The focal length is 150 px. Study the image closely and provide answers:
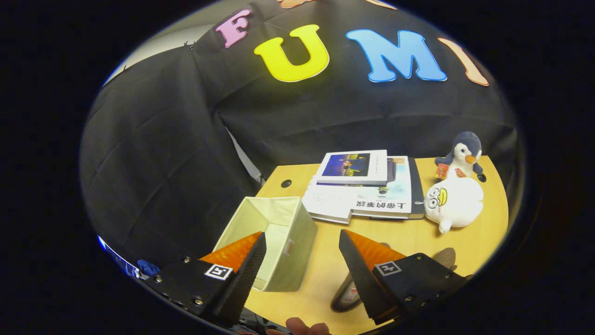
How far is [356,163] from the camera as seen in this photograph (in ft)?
1.58

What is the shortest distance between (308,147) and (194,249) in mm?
1001

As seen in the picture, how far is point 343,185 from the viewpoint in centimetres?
45.7

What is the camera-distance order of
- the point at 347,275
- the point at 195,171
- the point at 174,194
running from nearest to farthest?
the point at 347,275
the point at 174,194
the point at 195,171

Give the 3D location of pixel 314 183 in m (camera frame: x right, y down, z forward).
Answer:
(0.040, 0.037, 0.522)

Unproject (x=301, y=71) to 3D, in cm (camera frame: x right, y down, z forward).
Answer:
(-0.8, -48.6, 49.9)

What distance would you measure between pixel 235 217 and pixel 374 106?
2.207ft

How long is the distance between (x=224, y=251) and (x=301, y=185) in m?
0.57

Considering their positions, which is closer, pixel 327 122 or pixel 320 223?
pixel 320 223

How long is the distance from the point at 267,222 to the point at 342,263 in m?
0.31

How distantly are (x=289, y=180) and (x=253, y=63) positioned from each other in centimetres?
69.9

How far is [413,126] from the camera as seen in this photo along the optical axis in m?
0.49

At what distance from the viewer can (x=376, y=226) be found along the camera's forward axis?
374mm

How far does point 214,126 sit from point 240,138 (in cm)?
19.7

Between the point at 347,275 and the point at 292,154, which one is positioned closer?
the point at 347,275

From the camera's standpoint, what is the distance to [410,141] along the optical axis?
539mm

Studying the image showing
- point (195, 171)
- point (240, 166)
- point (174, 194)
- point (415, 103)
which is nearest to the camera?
point (415, 103)

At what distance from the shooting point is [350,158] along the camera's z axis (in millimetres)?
513

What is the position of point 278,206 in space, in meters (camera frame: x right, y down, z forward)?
(-0.069, 0.105, 0.416)

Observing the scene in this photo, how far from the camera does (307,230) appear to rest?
1.201 ft

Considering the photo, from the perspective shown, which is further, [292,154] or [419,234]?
[292,154]

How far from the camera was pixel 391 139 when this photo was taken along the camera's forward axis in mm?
581

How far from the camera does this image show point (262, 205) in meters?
0.44
